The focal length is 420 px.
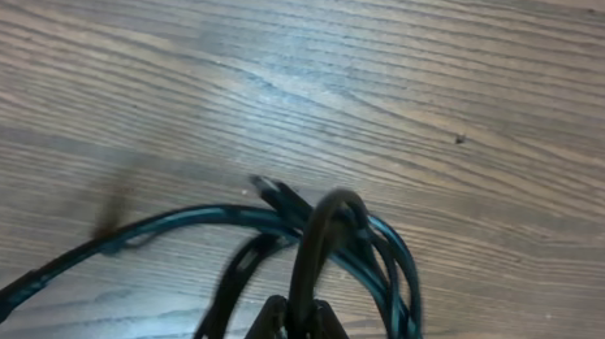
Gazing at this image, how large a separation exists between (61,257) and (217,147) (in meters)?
0.122

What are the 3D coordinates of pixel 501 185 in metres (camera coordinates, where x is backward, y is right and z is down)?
(-0.333, 0.157, 0.012)

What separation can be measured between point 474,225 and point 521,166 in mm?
60

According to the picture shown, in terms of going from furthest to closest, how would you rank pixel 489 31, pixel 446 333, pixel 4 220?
pixel 446 333 → pixel 489 31 → pixel 4 220

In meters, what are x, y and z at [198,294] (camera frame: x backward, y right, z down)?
(-0.292, -0.072, 0.086)

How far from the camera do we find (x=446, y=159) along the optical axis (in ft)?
1.047

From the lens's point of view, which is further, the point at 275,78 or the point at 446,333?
the point at 446,333

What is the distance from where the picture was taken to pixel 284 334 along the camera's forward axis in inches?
2.94

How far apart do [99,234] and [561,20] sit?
37.0 cm

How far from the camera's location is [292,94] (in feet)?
0.940

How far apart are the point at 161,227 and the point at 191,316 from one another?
67 mm

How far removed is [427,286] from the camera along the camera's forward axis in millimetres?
331

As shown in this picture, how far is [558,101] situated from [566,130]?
25mm

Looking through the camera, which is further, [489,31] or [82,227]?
[489,31]

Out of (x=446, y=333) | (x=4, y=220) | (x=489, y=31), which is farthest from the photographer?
(x=446, y=333)

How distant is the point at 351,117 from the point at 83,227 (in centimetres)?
19.2

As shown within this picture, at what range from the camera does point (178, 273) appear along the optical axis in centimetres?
28.7

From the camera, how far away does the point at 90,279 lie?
0.902 ft

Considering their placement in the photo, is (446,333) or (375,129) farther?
(446,333)

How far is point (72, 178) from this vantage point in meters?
0.264

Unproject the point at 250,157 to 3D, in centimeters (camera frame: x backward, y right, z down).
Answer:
(-28.7, -3.5, -0.8)

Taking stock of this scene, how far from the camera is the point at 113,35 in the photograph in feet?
0.845

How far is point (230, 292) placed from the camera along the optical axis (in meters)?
0.297
